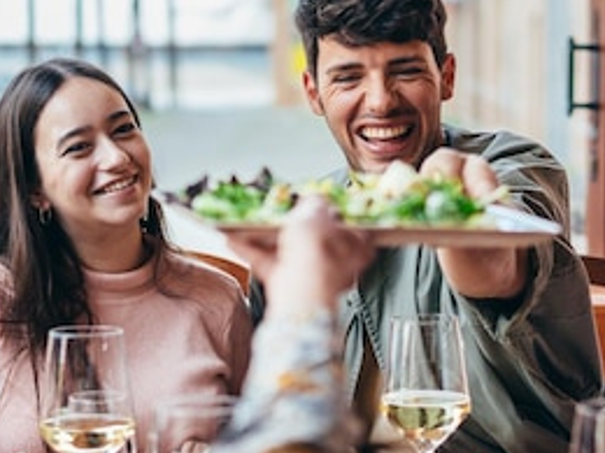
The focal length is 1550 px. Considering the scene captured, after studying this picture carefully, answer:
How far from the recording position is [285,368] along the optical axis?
3.70 feet

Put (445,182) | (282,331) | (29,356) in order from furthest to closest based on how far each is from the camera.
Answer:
(29,356) → (445,182) → (282,331)

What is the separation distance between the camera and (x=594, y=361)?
2.23 meters

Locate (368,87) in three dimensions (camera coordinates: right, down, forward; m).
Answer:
(0.11, -0.22, 2.49)

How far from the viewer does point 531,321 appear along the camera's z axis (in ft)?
7.15

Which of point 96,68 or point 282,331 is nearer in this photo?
point 282,331

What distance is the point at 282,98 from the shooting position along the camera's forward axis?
553 centimetres

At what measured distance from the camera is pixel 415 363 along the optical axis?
66.5 inches

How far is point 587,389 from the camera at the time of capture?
2.23 meters

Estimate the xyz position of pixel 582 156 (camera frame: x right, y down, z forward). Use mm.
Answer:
(746, -186, 4092)

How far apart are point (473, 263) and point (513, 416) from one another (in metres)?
0.25

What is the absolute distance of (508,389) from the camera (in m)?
2.19

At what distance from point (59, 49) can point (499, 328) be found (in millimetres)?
3746

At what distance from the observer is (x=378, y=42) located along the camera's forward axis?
2475 millimetres

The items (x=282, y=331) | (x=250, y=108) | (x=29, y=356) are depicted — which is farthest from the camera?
(x=250, y=108)

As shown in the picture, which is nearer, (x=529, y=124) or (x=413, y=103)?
(x=413, y=103)

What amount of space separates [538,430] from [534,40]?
465cm

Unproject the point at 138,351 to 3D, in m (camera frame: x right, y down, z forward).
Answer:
(-0.24, 0.19, 2.32)

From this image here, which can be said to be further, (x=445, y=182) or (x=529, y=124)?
(x=529, y=124)

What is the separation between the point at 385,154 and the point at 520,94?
14.4 feet

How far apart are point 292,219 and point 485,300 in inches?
34.9

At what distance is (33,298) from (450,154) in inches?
27.5

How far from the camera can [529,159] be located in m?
2.42
